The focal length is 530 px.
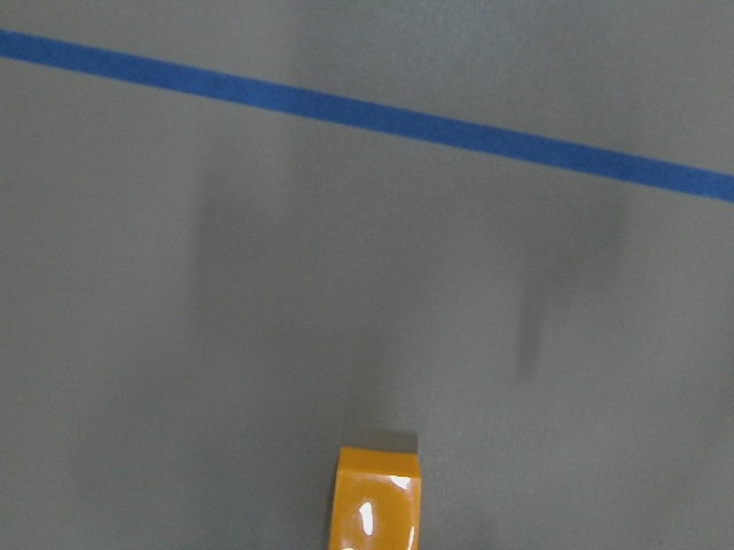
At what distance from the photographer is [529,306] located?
0.203 metres

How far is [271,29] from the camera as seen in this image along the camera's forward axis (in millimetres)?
191

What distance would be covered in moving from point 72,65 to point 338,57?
0.098 meters

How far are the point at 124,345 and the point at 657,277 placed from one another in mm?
207

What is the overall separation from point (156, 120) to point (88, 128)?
1.01 inches

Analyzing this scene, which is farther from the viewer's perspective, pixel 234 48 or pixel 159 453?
pixel 159 453

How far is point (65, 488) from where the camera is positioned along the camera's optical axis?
215 millimetres

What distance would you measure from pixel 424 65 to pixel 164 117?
97 millimetres

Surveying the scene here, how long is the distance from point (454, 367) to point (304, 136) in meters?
0.105

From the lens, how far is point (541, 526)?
0.215 meters

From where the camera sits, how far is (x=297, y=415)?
8.26 inches

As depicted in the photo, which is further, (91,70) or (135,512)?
(135,512)

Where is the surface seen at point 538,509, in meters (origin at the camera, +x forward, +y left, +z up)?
(0.214, -0.069, -0.095)

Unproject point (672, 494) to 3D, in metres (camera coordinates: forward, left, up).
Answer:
(0.212, -0.122, -0.089)

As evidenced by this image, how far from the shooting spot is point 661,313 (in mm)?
203

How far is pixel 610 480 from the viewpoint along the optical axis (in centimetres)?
21.2

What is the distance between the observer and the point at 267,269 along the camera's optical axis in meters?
0.203

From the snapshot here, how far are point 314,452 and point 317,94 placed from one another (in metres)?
0.138

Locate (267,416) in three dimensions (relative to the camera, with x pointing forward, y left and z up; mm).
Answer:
(210, 40, -57)

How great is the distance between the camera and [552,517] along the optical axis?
0.214 metres
